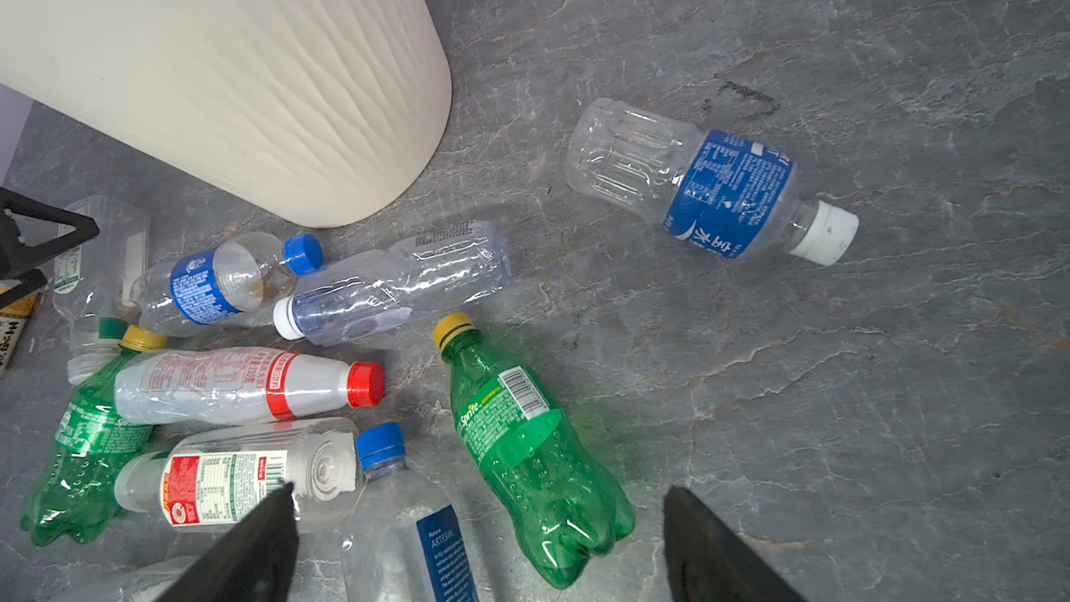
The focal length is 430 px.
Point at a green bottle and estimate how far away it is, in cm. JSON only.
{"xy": [567, 503], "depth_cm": 21.8}
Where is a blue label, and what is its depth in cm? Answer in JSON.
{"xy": [736, 178], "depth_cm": 23.7}
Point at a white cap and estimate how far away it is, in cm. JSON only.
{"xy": [833, 228], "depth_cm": 23.2}
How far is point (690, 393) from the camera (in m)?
0.272
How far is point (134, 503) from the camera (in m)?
0.332
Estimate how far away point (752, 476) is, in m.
0.251
